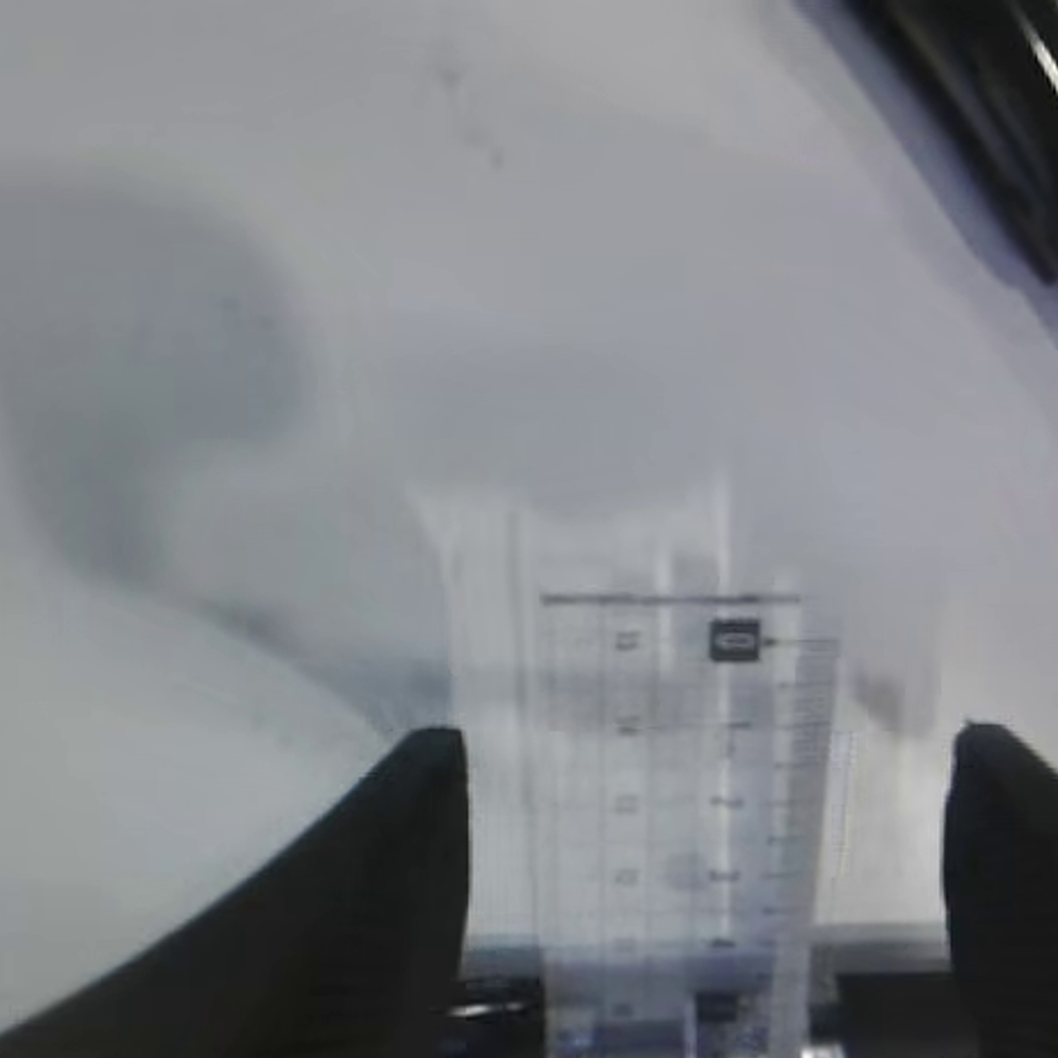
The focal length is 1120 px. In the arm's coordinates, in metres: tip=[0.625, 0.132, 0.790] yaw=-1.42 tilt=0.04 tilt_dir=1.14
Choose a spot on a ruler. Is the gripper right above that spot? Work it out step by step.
Ruler: at (686, 778)
Where the gripper would land: (711, 736)
Offset right in the picture ≈ -0.003 m
Offset up in the picture ≈ -0.006 m
Picture right, in the arm's axes = (cos(yaw), sin(yaw)) = (cos(-1.42), sin(-1.42)) = (0.150, -0.989)
Picture up, in the arm's axes = (-sin(yaw), cos(yaw)) = (0.989, 0.150)
Move = offset right * picture right + offset up * picture up = -0.003 * (0.150, -0.989) + (-0.006) * (0.989, 0.150) = (-0.006, 0.002) m
Goal = tip + move = (0.625, 0.132) + (-0.006, 0.002) = (0.619, 0.134) m
Length of the move = sqrt((-0.006)^2 + 0.002^2) = 0.006 m
Lined up (within 0.02 m)? 0.006 < 0.02, so yes
